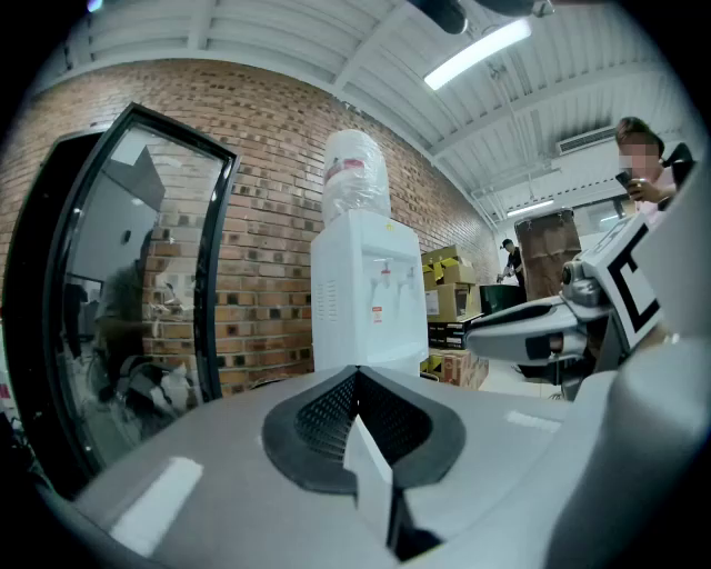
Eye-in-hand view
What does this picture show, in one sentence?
It shows a robot's-eye view of a white water dispenser by a brick wall, with a glass door on the left and people and boxes on the right.

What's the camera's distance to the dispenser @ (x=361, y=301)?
38.4cm.

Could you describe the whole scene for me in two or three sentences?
A white water dispenser topped with a plastic-wrapped bottle stands against a brick wall, with a black-framed glass door to its left and stacked cardboard boxes to its right. Dark gripper jaws and pale robot parts fill the foreground. Two people are visible on the right, one of them holding up a dark device, under a white ceiling with bright strip lights.

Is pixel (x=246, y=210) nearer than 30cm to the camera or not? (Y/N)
N.

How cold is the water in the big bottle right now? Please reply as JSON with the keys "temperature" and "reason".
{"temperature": null, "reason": "A photo can't show how cold the water is."}

